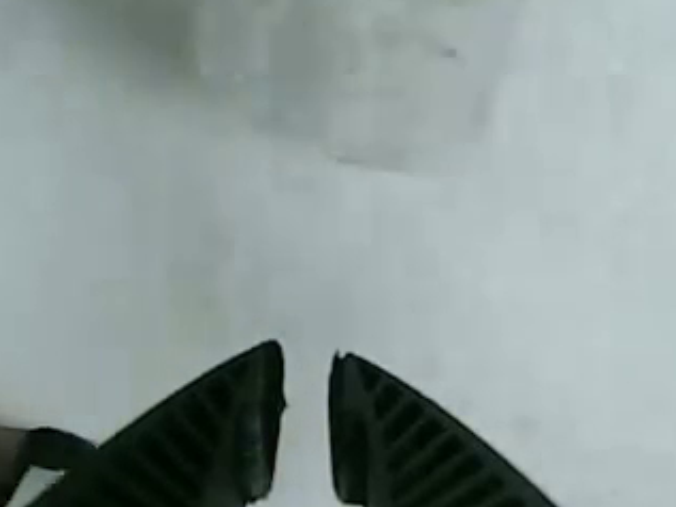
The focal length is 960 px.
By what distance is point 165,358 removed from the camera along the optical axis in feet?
0.64

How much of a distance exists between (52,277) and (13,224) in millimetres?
13

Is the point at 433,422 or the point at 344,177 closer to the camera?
the point at 433,422

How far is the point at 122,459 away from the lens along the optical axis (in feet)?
0.36

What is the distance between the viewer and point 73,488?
104 millimetres

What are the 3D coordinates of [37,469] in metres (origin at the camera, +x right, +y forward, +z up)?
(-0.070, 0.226, -0.051)

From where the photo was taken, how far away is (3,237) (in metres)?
0.19

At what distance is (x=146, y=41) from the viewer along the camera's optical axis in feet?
0.51

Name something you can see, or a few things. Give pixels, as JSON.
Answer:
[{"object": "clear bottle", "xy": [369, 5]}]

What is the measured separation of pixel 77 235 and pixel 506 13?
0.09 m

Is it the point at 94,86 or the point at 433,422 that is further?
the point at 94,86

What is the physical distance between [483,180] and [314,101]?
0.03 m

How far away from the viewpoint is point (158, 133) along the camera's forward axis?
0.539 ft

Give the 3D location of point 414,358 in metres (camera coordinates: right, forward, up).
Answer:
(0.014, 0.179, -0.020)

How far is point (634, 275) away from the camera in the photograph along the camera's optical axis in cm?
15.8

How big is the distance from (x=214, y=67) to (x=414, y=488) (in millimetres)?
79

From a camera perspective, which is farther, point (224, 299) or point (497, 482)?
point (224, 299)

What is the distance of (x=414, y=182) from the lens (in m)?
0.16
